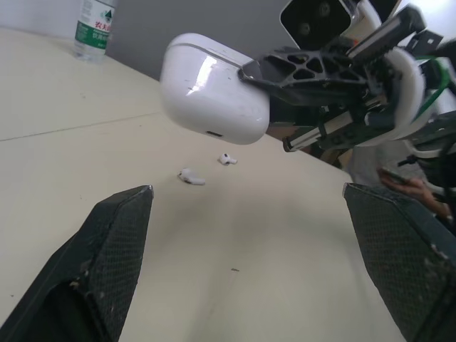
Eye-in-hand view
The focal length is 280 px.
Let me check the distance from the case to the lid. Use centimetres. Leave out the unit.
2.3
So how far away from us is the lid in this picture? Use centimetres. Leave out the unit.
12.1
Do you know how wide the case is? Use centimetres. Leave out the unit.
4.9
